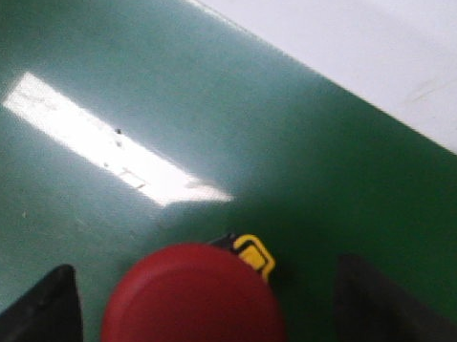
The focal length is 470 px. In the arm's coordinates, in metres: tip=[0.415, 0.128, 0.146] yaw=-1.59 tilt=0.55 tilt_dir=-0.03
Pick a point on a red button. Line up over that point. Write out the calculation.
Red button: pixel (193, 337)
Spot straight below the gripper: (214, 297)
Offset right in the picture ≈ -0.006 m
Offset up in the picture ≈ -0.008 m
Picture right, in the arm's axes = (cos(yaw), sin(yaw)) = (cos(-1.59), sin(-1.59)) = (-0.019, -1.000)
Picture up, in the arm's axes = (-sin(yaw), cos(yaw)) = (1.000, -0.019)
Move = offset right × picture right + offset up × picture up = -0.006 × (-0.019, -1.000) + (-0.008) × (1.000, -0.019) = (-0.008, 0.006) m
Goal = tip + move = (0.415, 0.128) + (-0.008, 0.006) = (0.407, 0.134) m
Distance to move = √((-0.008)² + 0.006²) = 0.010 m
Already lined up (within 0.02 m)? 0.010 < 0.02, so yes
